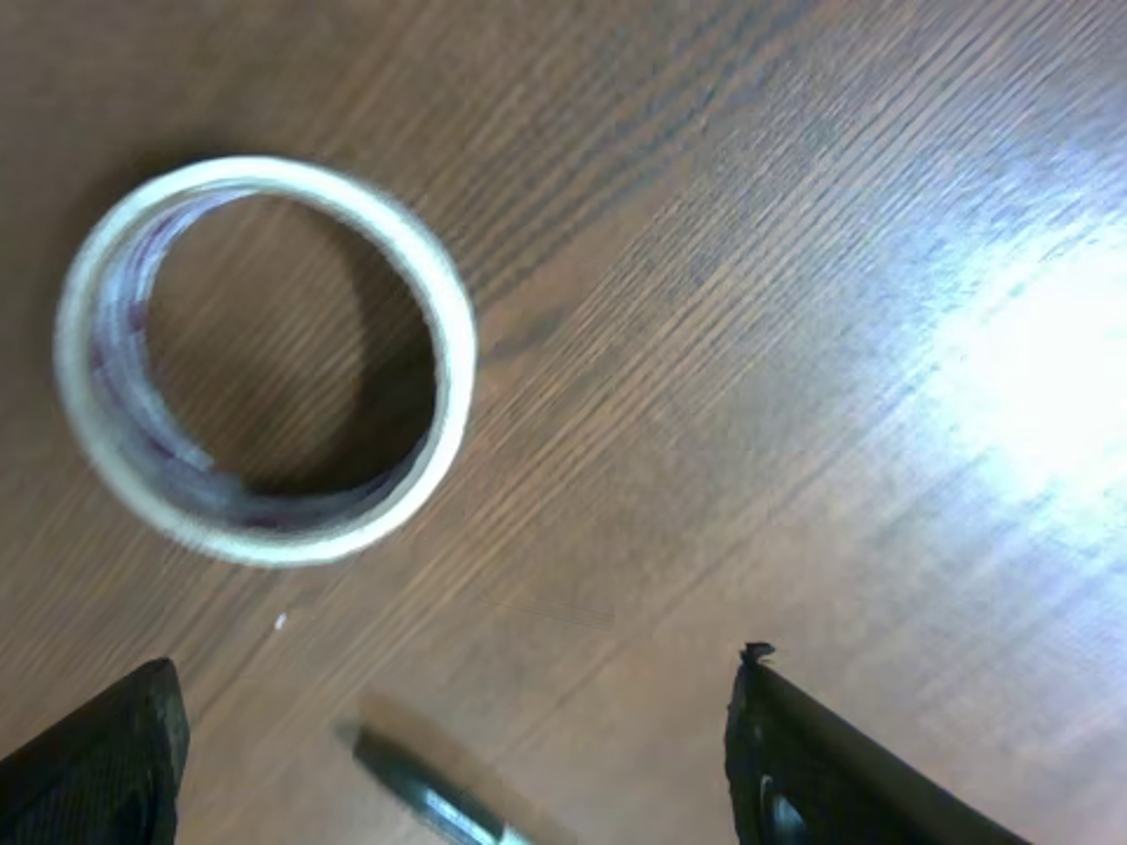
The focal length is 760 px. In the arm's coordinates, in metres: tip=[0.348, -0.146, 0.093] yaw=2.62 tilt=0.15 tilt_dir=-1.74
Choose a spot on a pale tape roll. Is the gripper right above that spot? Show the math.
Pale tape roll: pixel (243, 526)
Where the gripper would land: (481, 443)
Gap right in the picture: about -0.056 m
Gap up in the picture: about -0.016 m
Picture right, in the arm's axes = (cos(yaw), sin(yaw)) = (cos(2.62), sin(2.62)) = (-0.867, 0.498)
Picture up, in the arm's axes = (-sin(yaw), cos(yaw)) = (-0.498, -0.867)
Move = gap right * picture right + gap up * picture up = -0.056 * (-0.867, 0.498) + (-0.016) * (-0.498, -0.867) = (0.057, -0.014) m
New position = tip + move = (0.348, -0.146) + (0.057, -0.014) = (0.405, -0.160) m
Distance to move = sqrt(0.057^2 + (-0.014)^2) = 0.059 m
Lined up (within 0.02 m)? 0.059 >= 0.02, so no
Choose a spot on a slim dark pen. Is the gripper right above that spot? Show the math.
Slim dark pen: pixel (442, 801)
Where the gripper would land: (481, 443)
Gap right in the picture: about -0.010 m
Gap up in the picture: about -0.112 m
Picture right, in the arm's axes = (cos(yaw), sin(yaw)) = (cos(2.62), sin(2.62)) = (-0.867, 0.498)
Picture up, in the arm's axes = (-sin(yaw), cos(yaw)) = (-0.498, -0.867)
Move = gap right * picture right + gap up * picture up = -0.010 * (-0.867, 0.498) + (-0.112) * (-0.498, -0.867) = (0.064, 0.092) m
New position = tip + move = (0.348, -0.146) + (0.064, 0.092) = (0.412, -0.054) m
Distance to move = sqrt(0.064^2 + 0.092^2) = 0.112 m
Lined up (within 0.02 m)? 0.112 >= 0.02, so no
